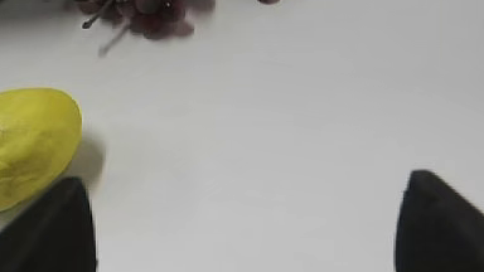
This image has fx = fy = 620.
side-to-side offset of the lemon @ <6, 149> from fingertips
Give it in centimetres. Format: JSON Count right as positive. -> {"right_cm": -13.1}
